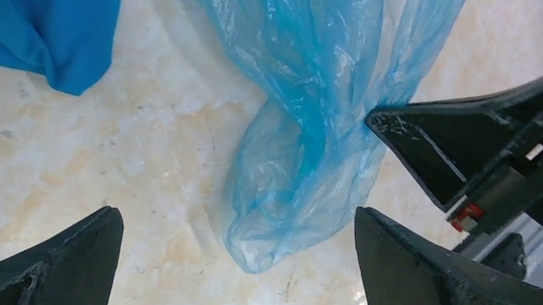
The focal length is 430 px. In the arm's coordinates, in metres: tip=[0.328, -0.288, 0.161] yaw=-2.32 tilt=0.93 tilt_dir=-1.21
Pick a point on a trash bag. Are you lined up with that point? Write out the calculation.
Trash bag: pixel (332, 2)
Where the gripper would land if it went straight down: (120, 181)
Offset right in the picture ≈ 0.116 m
Offset up in the picture ≈ 0.113 m
Picture right, in the arm's axes = (cos(yaw), sin(yaw)) = (cos(-2.32), sin(-2.32)) = (-0.681, -0.732)
Picture up, in the arm's axes = (-sin(yaw), cos(yaw)) = (0.732, -0.681)
Move = offset right × picture right + offset up × picture up = 0.116 × (-0.681, -0.732) + 0.113 × (0.732, -0.681) = (0.004, -0.162) m
Target = tip + move = (0.328, -0.288) + (0.004, -0.162) = (0.332, -0.450) m
Distance to move = √(0.004² + (-0.162)²) = 0.162 m
Lined up (within 0.02 m)? 0.162 ≥ 0.02, so no
